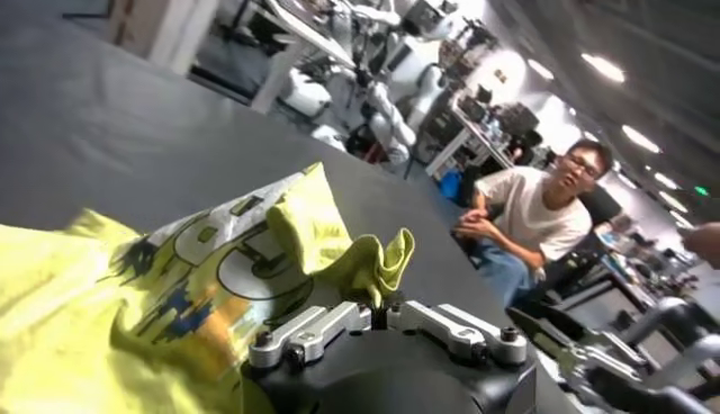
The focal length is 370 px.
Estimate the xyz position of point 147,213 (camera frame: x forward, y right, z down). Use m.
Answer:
(0.327, -0.189, 0.004)

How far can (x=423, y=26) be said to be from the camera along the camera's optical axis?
198.8cm

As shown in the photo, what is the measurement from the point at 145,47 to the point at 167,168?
89.1cm

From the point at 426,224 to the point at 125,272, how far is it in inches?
23.46

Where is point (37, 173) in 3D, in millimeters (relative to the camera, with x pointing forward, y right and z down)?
(283, -249, -27)

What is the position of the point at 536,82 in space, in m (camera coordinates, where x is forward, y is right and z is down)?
(4.634, 2.206, -1.584)

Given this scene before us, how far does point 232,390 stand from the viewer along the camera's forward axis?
9.22 inches

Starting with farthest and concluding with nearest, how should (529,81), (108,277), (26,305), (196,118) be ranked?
1. (529,81)
2. (196,118)
3. (108,277)
4. (26,305)

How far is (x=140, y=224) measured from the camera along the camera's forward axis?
12.33 inches

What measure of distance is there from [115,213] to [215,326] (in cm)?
14.8

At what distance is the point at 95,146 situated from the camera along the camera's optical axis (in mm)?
336

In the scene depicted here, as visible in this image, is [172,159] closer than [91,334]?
No

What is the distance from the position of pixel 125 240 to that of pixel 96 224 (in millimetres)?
24

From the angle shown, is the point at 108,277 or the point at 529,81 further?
the point at 529,81

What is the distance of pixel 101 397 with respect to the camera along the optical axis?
20.7 centimetres

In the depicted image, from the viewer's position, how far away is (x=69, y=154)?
1.024 feet

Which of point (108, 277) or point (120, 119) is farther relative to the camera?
point (120, 119)

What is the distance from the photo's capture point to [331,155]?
2.241ft

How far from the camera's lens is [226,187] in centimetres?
42.3

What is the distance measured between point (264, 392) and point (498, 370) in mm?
96

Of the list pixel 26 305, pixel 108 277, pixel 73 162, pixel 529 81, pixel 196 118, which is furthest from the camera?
pixel 529 81

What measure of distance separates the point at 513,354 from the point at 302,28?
4.390 ft

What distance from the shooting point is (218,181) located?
1.379ft
